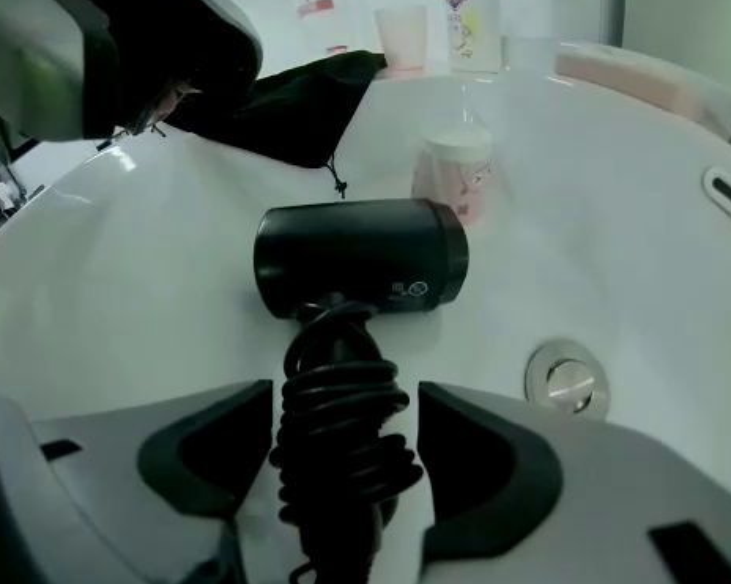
<question>How far away does the handle at pixel [336, 408] sit from the point where this was shot? I need it in cm.</question>
<answer>8.7</answer>
<question>is the spot at [408, 114] nearer to camera compared to the barrel at pixel [361, 257]</question>
<answer>no</answer>
<question>What is the range offset of the spot at [248, 110] behind the spot at [142, 257]? I need it in cm.</question>
<answer>3.0</answer>
<question>How far away does the spot at [446, 277] sit from the point where this was shot? I need it in cm.</question>
<answer>13.6</answer>
<question>When you look at this photo, can you tell me which of the two, the spot at [547, 326] or the spot at [355, 199], is positioned farther away from the camera that took it?</question>
<answer>spot at [355, 199]</answer>
